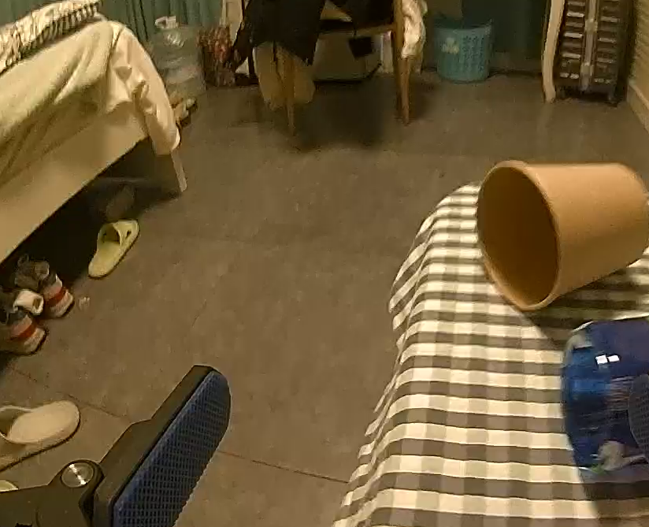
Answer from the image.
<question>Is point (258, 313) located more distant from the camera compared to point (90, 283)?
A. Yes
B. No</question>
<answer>B</answer>
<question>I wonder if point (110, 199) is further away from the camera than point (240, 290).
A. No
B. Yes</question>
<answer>B</answer>
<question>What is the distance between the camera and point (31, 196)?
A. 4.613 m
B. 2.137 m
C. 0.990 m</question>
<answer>C</answer>
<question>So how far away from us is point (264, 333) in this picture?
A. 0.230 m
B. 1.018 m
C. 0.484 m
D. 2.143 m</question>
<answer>B</answer>
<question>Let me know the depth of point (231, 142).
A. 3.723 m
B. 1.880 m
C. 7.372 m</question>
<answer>B</answer>
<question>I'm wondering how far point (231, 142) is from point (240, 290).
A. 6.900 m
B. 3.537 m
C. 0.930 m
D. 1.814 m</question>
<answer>C</answer>
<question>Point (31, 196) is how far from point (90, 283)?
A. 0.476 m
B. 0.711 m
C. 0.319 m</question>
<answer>C</answer>
